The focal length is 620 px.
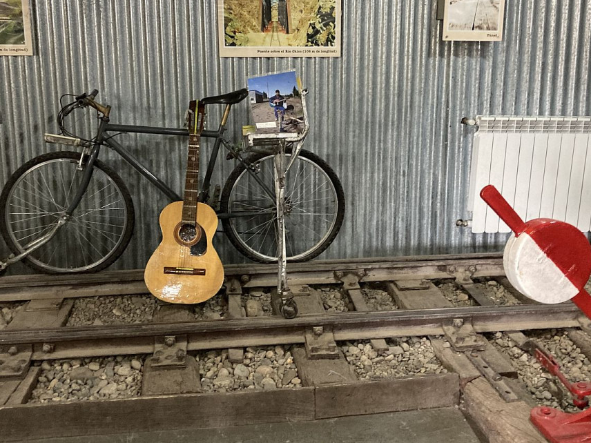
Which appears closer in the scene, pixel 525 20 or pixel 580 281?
pixel 580 281

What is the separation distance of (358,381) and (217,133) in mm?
2160

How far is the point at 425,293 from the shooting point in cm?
448

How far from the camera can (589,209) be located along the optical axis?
17.0 ft

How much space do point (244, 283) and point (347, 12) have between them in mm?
2257

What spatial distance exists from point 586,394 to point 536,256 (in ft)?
3.17

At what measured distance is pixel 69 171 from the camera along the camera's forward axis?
16.1 ft

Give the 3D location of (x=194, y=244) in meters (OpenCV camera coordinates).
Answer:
(-0.65, 0.15, 4.06)

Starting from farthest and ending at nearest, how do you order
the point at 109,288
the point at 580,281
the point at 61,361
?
the point at 109,288
the point at 61,361
the point at 580,281

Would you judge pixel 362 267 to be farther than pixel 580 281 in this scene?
Yes

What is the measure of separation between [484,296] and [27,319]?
10.2ft

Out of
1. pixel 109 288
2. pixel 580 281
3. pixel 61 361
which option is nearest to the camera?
pixel 580 281

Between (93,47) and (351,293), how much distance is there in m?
2.68

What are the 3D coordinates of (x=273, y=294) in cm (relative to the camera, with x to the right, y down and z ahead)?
(-15, 52, 446)

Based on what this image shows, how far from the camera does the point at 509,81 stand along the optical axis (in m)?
5.13

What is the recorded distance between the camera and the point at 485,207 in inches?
202

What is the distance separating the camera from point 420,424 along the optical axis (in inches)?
127

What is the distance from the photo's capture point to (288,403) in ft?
10.6

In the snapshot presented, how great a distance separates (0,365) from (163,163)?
2.04 metres

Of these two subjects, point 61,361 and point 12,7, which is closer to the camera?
point 61,361

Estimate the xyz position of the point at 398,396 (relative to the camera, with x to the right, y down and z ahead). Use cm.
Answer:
(54, 93, 332)

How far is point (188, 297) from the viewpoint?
13.3ft

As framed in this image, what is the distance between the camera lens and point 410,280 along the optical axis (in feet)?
15.5
